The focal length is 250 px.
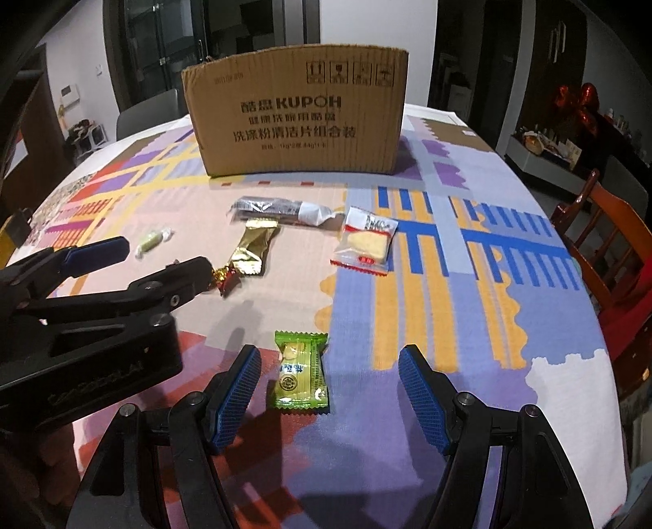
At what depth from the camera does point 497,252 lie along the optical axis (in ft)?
0.639

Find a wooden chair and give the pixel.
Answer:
(602, 239)

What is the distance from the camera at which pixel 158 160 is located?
35.5 centimetres

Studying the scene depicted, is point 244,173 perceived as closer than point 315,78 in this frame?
No

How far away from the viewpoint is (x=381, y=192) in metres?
0.246

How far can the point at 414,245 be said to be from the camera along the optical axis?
0.655ft

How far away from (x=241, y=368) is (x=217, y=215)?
18.7 centimetres

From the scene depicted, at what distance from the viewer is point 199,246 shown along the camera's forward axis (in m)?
0.204

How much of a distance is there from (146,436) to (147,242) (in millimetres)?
207

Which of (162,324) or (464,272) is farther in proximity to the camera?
(464,272)

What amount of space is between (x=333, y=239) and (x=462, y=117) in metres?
3.617

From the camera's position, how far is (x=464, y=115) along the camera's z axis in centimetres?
246.7

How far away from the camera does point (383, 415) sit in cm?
12.3

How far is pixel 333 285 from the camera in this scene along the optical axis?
0.578 ft

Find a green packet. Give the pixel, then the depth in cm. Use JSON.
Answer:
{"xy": [300, 372], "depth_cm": 12.8}

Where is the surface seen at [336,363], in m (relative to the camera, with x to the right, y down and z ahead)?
(0.004, 0.049, 0.142)

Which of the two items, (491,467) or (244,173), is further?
(244,173)

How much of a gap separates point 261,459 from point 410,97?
1519 mm

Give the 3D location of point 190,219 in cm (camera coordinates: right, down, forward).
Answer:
(-14.6, -6.5, 23.0)
